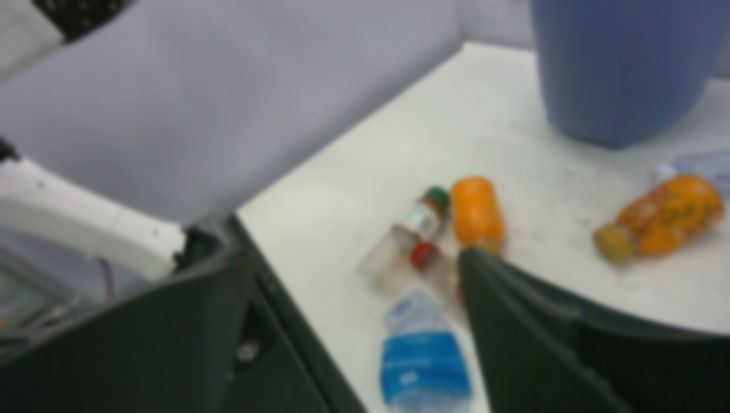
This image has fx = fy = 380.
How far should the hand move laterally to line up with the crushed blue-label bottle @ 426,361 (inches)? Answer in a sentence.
The lateral move that lines the hand up with the crushed blue-label bottle @ 426,361 is 3 inches right.
